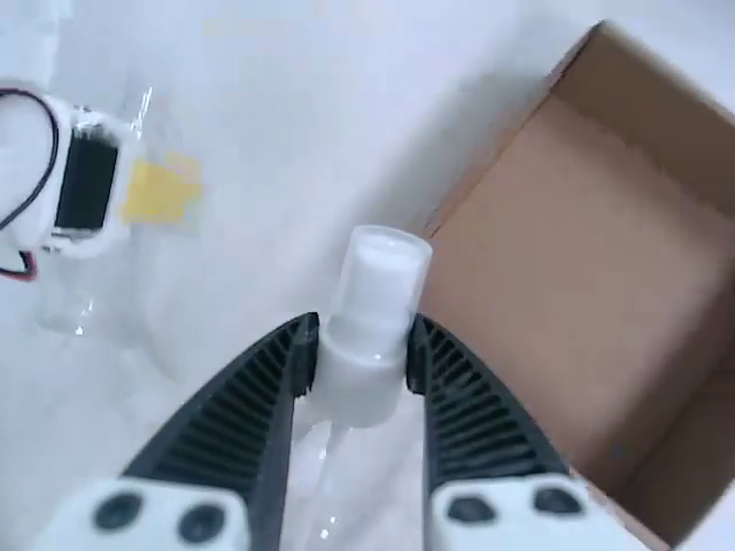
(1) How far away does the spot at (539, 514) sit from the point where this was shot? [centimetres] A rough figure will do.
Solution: Roughly 7 cm
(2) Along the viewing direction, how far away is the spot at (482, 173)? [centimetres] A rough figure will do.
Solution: Roughly 25 cm
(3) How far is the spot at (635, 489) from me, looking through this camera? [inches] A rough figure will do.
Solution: Roughly 9 in
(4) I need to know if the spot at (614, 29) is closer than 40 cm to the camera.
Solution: Yep
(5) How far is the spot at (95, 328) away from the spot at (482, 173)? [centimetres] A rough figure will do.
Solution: Roughly 21 cm
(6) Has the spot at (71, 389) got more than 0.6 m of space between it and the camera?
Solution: Nope
